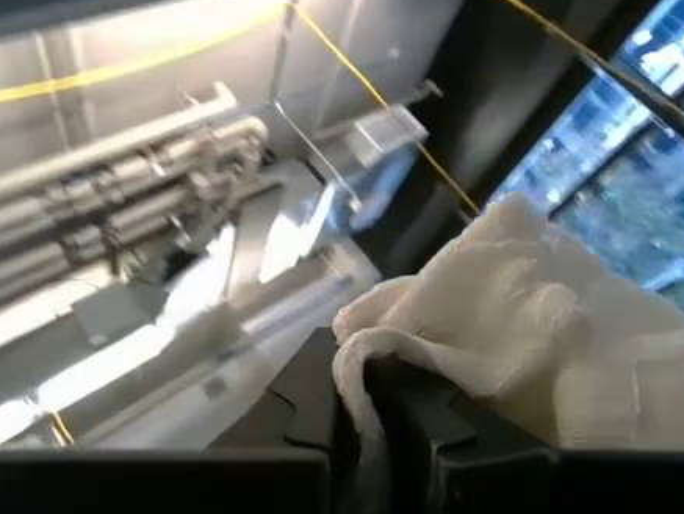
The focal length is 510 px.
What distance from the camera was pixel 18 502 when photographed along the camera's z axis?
3.4cm

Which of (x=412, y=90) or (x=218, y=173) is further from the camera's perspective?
(x=412, y=90)

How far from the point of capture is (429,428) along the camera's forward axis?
0.06 meters

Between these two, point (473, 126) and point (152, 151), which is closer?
point (152, 151)

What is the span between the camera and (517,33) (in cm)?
267.5

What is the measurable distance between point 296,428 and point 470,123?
323.8 centimetres

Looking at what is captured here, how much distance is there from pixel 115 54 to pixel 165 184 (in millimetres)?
749

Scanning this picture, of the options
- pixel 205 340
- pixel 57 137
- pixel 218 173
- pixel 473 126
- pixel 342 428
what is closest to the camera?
pixel 342 428

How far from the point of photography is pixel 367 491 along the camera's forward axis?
72mm

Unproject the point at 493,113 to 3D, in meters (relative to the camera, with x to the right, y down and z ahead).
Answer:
(0.859, -0.818, 2.981)

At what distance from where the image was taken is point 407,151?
314.9cm

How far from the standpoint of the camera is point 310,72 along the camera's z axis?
94.13 inches

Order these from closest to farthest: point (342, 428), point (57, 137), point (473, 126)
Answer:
point (342, 428), point (57, 137), point (473, 126)

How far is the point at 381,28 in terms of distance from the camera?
246.0 centimetres

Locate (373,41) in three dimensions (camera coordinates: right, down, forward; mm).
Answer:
(146, -1049, 2503)

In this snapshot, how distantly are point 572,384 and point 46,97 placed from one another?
1.91 meters

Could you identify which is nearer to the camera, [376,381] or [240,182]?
[376,381]

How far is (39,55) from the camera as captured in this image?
1474mm

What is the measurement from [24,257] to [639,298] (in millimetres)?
2455

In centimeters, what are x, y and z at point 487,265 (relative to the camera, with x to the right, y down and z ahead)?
(2.6, 0.2, 9.3)

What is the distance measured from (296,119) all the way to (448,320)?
103.95 inches

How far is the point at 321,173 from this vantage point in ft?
9.67

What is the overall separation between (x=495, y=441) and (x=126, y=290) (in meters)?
2.93
